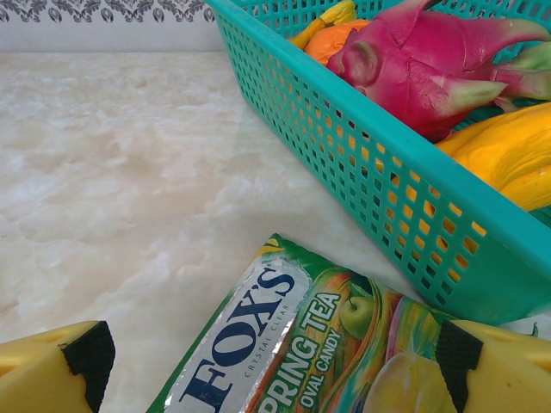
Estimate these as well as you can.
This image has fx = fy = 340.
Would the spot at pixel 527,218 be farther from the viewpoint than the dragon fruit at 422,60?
Nope.
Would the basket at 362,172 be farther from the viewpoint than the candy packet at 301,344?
Yep.
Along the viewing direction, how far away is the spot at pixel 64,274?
Roughly 20.3 cm.
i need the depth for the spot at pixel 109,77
It's roughly 37.7 cm from the lens.
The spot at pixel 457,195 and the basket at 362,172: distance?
Best guess: 7.3 cm.
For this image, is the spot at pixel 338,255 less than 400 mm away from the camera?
Yep.
